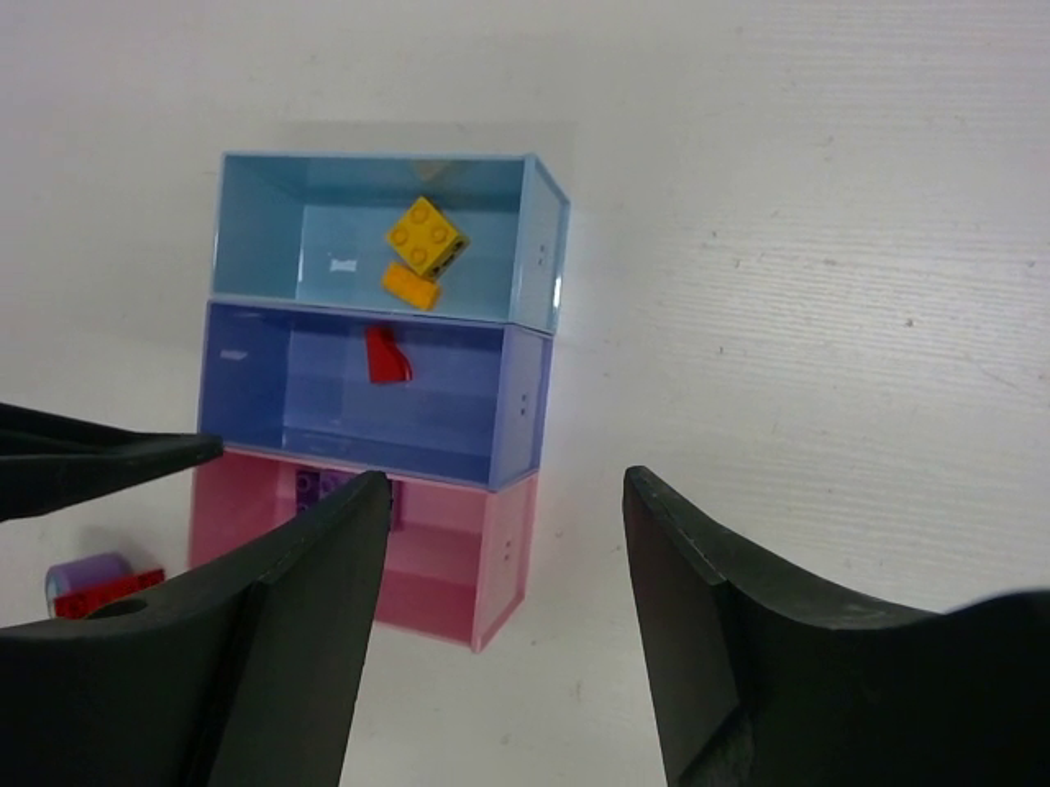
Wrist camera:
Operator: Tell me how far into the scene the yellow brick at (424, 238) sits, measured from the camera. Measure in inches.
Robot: 13.7 inches
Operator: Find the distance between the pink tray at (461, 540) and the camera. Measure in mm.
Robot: 366 millimeters
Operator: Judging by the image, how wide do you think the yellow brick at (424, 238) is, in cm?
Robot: 3.6 centimeters
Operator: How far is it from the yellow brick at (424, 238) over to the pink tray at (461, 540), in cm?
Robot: 16.8 centimeters
